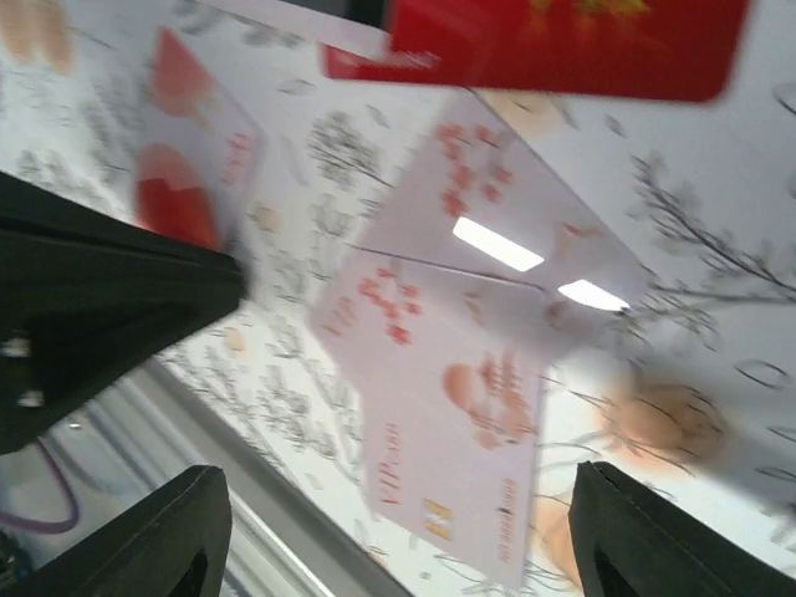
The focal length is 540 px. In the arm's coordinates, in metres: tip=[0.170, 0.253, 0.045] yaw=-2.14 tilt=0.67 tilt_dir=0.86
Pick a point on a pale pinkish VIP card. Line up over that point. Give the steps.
Pale pinkish VIP card: at (200, 152)
Going straight down, the gripper lands at: (510, 405)
Error right in the picture ≈ -0.109 m
Error up in the picture ≈ 0.052 m
Picture right, in the arm's axes = (cos(yaw), sin(yaw)) = (cos(-2.14), sin(-2.14)) = (-0.539, -0.842)
Picture up, in the arm's axes = (-sin(yaw), cos(yaw)) = (0.842, -0.539)
Move = error right · picture right + error up · picture up = -0.109 · (-0.539, -0.842) + 0.052 · (0.842, -0.539) = (0.103, 0.064) m
Goal = tip + move = (0.170, 0.253) + (0.103, 0.064) = (0.273, 0.317) m
Length of the move = √(0.103² + 0.064²) = 0.121 m
Already lined up (within 0.02 m)? 0.121 ≥ 0.02, so no
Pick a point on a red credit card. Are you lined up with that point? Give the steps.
Red credit card: at (622, 49)
Going straight down, the gripper lands at: (510, 405)
Error right in the picture ≈ 0.017 m
Error up in the picture ≈ 0.073 m
Picture right, in the arm's axes = (cos(yaw), sin(yaw)) = (cos(-2.14), sin(-2.14)) = (-0.539, -0.842)
Picture up, in the arm's axes = (-sin(yaw), cos(yaw)) = (0.842, -0.539)
Move = error right · picture right + error up · picture up = 0.017 · (-0.539, -0.842) + 0.073 · (0.842, -0.539) = (0.052, -0.054) m
Goal = tip + move = (0.170, 0.253) + (0.052, -0.054) = (0.222, 0.199) m
Length of the move = √(0.052² + (-0.054)²) = 0.075 m
Lined up (within 0.02 m)? 0.075 ≥ 0.02, so no
